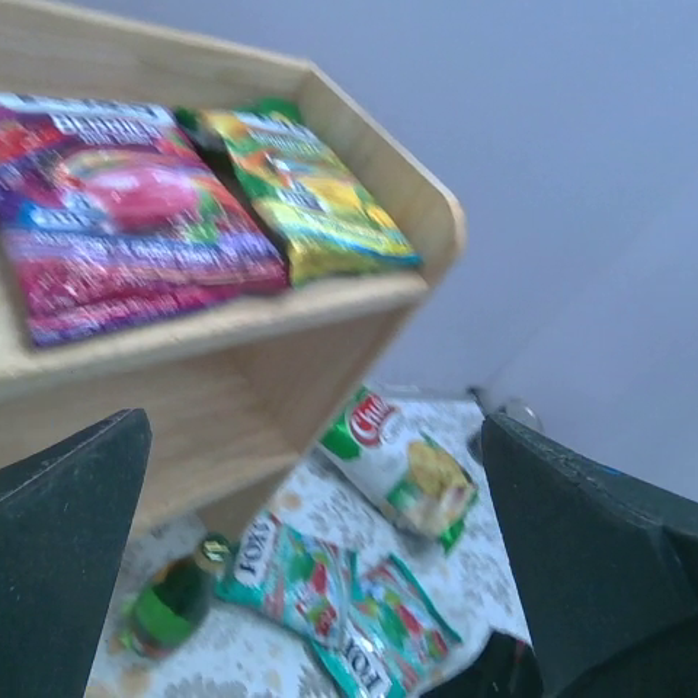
Prompt: Suppose the robot wants the green bottle at (170,610) to leave its view as fast as possible. Should it rotate the camera left or right?
Response: right

Prompt: Tapping the green bottle at (170,610) on its right edge sends it which way, away from the centre or toward the centre of the image?
Response: away from the centre

